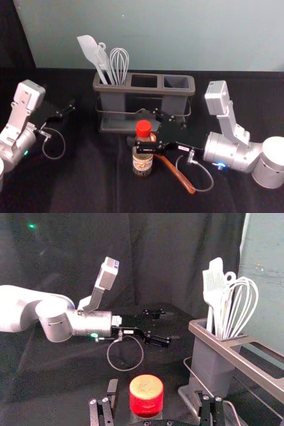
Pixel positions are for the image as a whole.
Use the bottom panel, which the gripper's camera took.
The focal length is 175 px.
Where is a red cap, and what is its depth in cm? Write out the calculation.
Position in the image: (146, 396)
Opposite edges: (129, 396), (163, 396)
Apparent size = 163 - 129 = 34 px
Actual size ≈ 2.8 cm
Distance = focal length · actual size / apparent size = 175 · 2.8 / 34 = 14.4 cm
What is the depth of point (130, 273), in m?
0.76
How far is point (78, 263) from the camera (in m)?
0.69
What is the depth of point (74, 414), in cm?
31.4
